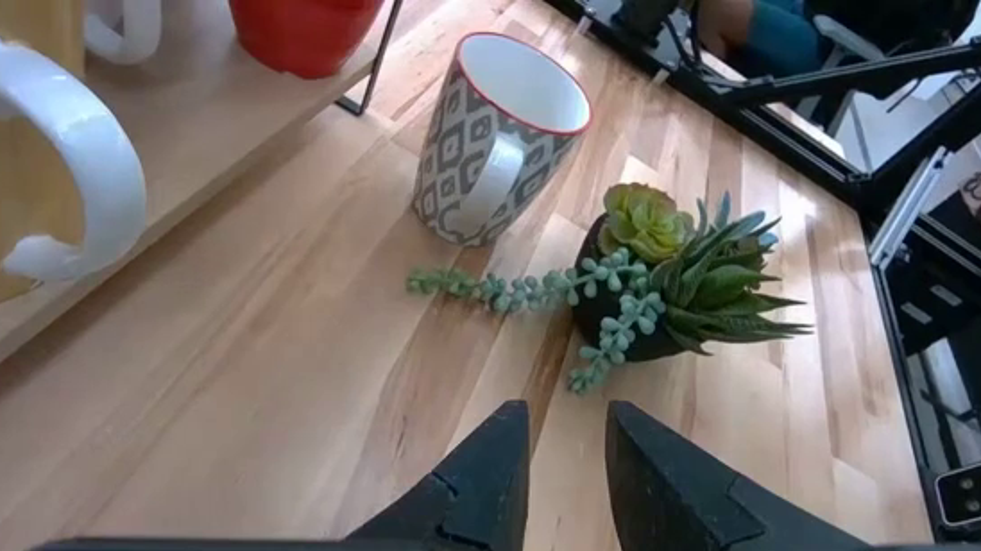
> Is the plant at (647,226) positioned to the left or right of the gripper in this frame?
Hmm, right.
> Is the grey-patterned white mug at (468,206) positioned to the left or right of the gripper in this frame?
Hmm, left.
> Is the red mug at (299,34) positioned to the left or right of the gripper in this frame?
Hmm, left.
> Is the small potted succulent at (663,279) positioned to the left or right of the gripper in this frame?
Hmm, right.
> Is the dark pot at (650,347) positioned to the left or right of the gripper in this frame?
Hmm, right.
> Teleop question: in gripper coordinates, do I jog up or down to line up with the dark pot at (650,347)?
For pointing at the dark pot at (650,347), the required vertical shift in the gripper frame is down.
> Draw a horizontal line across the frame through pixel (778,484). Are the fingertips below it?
No.
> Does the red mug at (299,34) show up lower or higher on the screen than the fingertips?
In the image, the red mug at (299,34) appears higher than the fingertips.
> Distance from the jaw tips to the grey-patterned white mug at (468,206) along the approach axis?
228mm more.
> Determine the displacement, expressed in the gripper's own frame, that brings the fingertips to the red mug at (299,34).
The TCP reaches the red mug at (299,34) after a tool-frame translation of 130mm to the left, 98mm up and 247mm forward.
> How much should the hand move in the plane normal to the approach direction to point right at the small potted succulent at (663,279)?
It's 67mm to the right and 29mm down in the gripper's frame.
